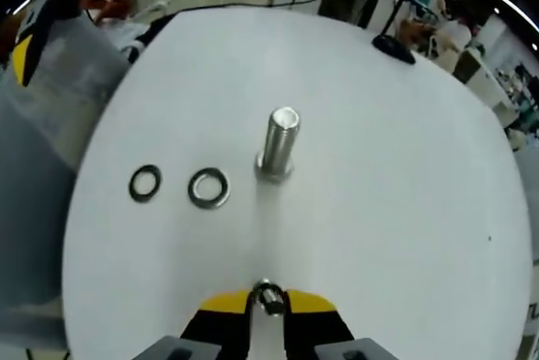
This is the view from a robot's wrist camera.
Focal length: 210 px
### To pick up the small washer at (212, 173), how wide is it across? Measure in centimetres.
3.4 cm

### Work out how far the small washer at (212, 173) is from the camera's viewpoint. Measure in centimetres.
16.7 cm

